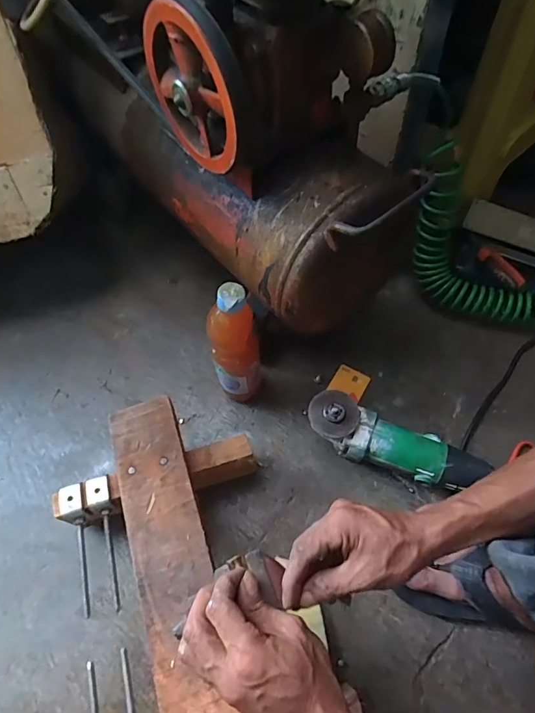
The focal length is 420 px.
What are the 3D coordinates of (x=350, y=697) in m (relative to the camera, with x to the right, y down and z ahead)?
(0.085, 0.346, 0.430)

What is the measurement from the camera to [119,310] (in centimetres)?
76.5

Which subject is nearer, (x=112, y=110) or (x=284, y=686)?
(x=284, y=686)

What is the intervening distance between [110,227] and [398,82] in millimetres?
589

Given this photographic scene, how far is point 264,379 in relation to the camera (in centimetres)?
69.1

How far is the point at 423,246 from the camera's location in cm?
69.3

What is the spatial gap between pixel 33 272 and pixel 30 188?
210 mm

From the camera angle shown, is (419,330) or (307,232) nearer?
(307,232)

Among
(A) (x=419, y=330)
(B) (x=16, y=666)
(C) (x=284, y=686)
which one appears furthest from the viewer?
(A) (x=419, y=330)

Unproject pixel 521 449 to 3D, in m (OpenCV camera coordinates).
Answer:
(0.387, 0.141, 0.628)

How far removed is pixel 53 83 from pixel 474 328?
84.8 cm

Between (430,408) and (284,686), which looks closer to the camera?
(284,686)

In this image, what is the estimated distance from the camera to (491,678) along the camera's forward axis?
1.621ft

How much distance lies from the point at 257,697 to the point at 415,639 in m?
0.304

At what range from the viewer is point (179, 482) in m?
0.505

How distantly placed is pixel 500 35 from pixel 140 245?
83.3 centimetres

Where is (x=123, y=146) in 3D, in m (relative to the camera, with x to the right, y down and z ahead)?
(-0.221, -0.325, 0.665)

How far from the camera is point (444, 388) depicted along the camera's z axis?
69.7 cm

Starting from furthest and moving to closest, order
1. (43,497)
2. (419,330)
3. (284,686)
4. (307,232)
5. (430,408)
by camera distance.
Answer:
(419,330)
(430,408)
(43,497)
(307,232)
(284,686)

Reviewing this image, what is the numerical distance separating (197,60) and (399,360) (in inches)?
20.53

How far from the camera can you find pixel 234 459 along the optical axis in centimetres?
55.1

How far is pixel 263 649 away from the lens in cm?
31.7

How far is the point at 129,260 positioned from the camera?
827 mm
